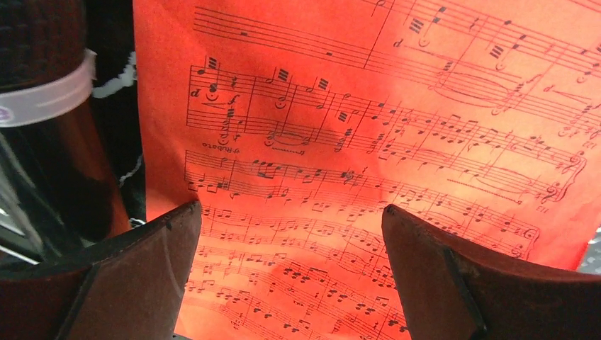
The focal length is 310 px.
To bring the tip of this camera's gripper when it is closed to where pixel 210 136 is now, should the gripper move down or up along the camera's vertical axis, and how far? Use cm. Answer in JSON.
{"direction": "up", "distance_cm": 3.2}

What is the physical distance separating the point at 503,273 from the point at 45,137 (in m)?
0.119

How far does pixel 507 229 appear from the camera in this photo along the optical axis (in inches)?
6.70

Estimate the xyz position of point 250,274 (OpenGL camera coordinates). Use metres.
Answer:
(-0.027, -0.061, -0.184)

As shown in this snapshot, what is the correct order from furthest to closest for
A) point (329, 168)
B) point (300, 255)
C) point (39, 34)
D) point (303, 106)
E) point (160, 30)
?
point (300, 255) > point (329, 168) > point (303, 106) > point (160, 30) > point (39, 34)

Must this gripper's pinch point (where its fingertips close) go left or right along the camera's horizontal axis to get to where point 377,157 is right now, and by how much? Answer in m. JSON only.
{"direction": "right", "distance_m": 0.038}

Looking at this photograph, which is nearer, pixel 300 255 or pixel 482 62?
pixel 482 62

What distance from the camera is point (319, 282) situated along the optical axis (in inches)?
7.67

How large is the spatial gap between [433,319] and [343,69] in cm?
8.6

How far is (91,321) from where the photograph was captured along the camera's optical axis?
70 millimetres

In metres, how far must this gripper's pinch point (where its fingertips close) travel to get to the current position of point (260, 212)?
0.014

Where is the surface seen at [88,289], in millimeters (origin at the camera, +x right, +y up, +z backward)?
(-47, -26, -69)

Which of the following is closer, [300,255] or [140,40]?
[140,40]

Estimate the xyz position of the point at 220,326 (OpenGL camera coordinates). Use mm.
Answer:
(-52, -108, -214)

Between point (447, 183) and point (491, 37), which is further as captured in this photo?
point (447, 183)

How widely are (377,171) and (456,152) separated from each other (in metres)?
0.035

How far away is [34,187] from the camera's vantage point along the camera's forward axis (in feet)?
0.303

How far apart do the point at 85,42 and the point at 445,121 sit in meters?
0.124

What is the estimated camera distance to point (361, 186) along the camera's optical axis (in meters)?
0.144

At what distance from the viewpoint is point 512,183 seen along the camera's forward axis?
5.85 inches

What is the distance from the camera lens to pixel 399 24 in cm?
9.5

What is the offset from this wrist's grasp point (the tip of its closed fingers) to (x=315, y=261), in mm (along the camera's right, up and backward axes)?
(14, -35, -35)

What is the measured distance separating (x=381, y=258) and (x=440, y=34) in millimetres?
128

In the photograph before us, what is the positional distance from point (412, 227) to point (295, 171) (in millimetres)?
52

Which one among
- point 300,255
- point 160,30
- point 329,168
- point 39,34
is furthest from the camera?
point 300,255

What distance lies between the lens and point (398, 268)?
0.413 feet

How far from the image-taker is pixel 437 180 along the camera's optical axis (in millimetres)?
144
